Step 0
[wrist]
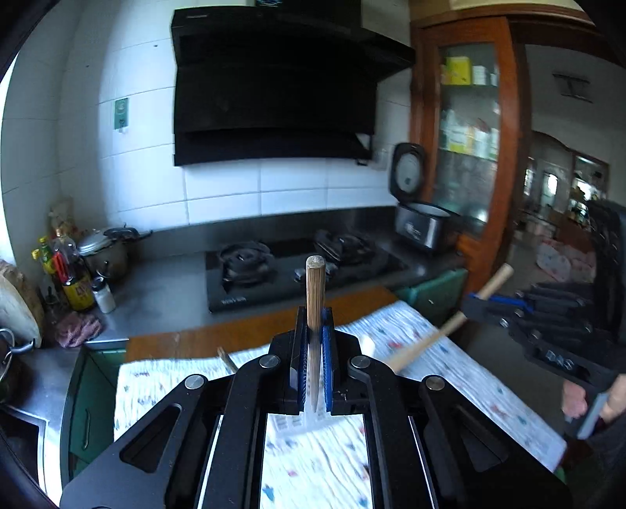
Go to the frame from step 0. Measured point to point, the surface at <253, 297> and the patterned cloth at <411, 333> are 466 mm apart.
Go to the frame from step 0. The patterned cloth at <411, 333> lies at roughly 561 mm from the camera.
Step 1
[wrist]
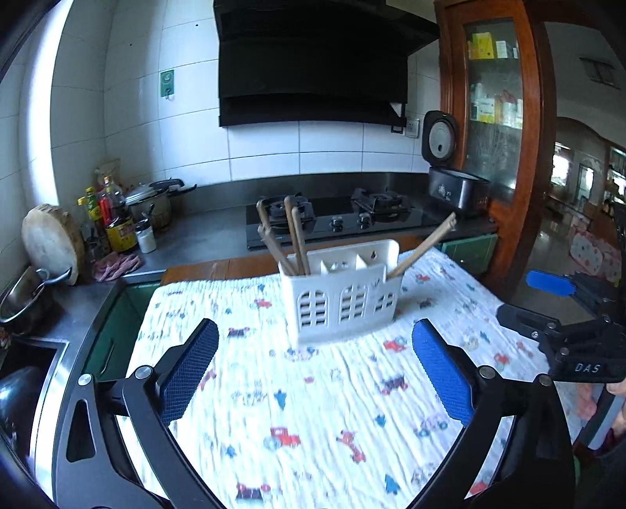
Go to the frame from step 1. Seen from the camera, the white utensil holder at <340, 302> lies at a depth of 350 mm.
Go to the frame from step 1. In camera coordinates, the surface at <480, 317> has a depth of 410 mm.
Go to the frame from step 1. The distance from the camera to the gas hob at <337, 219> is 846 mm.
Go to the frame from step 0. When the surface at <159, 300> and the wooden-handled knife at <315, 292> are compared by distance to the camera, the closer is the wooden-handled knife at <315, 292>.
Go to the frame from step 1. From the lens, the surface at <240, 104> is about 849 mm away.
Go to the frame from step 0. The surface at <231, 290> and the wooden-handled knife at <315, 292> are 695 mm apart.
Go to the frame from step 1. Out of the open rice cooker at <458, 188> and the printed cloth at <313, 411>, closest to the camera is the printed cloth.
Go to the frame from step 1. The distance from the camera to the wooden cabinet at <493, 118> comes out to 849 mm.
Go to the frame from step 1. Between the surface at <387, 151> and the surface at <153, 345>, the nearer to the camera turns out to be the surface at <153, 345>.
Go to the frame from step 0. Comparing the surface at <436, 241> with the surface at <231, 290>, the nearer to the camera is the surface at <231, 290>.
